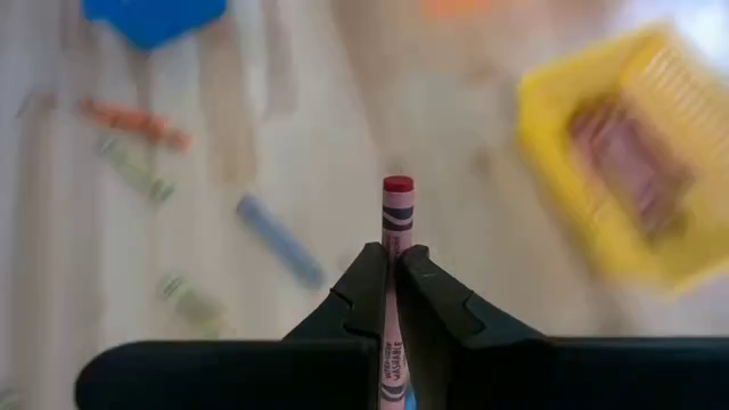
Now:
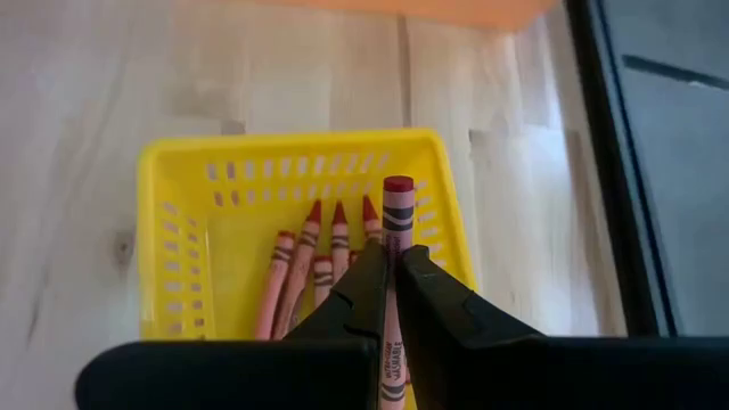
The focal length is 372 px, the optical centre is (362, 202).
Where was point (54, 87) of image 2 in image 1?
[405, 92]
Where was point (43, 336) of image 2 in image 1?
[468, 210]
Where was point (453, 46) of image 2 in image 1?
out of view
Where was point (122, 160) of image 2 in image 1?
[457, 116]
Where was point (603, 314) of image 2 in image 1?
out of view
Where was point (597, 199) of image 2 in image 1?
out of view
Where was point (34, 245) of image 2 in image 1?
[440, 169]
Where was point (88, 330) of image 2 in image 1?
[487, 203]
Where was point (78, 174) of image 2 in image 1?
[440, 130]
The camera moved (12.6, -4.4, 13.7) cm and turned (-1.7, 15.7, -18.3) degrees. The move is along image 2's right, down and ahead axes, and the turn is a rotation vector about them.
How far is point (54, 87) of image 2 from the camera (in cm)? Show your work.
Match in image 1: (405, 92)
Lens distortion: small
Without the rotation = (405, 92) rotated by (1.7, -15.7, 18.3) degrees = (339, 84)
Shift in x = 339 - 54 = 285 px
Pixels from centre = 339 - 362 = -23 px
Depth = (focal length * move right - pixels from centre * move ahead) / shift = (372 * 12.6 - (-23) * 13.7) / 285 = (4687.2 - (-315.1)) / 285 = 5002.3 / 285 = 17.6 cm
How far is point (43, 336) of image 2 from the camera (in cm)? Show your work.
Match in image 1: (468, 210)
Lens distortion: small
Without the rotation = (468, 210) rotated by (1.7, -15.7, 18.3) degrees = (359, 215)
Shift in x = 359 - 43 = 316 px
Pixels from centre = 359 - 362 = -3 px
Depth = (focal length * move right - pixels from centre * move ahead) / shift = (372 * 12.6 - (-3) * 13.7) / 316 = (4687.2 - (-41.1)) / 316 = 4728.3 / 316 = 15.0 cm
